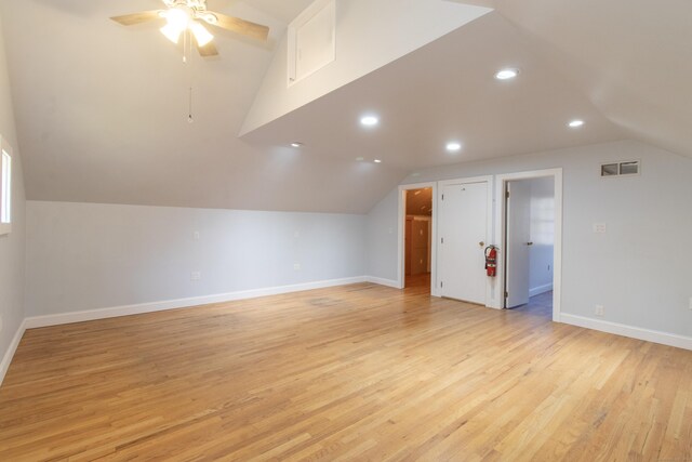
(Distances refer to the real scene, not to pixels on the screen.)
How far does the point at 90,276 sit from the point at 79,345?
120 cm

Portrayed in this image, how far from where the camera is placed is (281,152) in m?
4.85

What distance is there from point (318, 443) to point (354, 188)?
4.90 meters

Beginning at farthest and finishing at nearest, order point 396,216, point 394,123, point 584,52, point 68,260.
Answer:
1. point 396,216
2. point 68,260
3. point 394,123
4. point 584,52

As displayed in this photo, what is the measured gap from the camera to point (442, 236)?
586 cm

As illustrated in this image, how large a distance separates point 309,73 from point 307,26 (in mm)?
460

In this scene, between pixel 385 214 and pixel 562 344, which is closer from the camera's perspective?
pixel 562 344

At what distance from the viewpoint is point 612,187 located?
13.1ft

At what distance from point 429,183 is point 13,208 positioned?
18.3 ft

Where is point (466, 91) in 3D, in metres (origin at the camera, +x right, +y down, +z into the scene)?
(0.94, -1.08, 2.56)

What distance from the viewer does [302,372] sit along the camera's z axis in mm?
2863

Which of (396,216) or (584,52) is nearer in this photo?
(584,52)

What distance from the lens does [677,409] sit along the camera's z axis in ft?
7.66

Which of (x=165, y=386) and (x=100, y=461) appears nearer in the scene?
(x=100, y=461)

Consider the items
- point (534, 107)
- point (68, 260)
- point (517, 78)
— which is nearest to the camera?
point (517, 78)

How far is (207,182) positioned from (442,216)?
154 inches

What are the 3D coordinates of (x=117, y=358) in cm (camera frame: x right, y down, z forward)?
(-218, 121, 313)

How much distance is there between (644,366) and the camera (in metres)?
3.05

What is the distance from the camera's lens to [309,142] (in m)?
4.35

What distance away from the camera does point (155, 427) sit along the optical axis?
2066 millimetres

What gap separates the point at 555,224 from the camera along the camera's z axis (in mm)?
4438

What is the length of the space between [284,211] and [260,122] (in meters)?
2.57

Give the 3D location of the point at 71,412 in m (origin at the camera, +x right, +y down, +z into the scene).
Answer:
(-1.86, 1.23, 2.23)
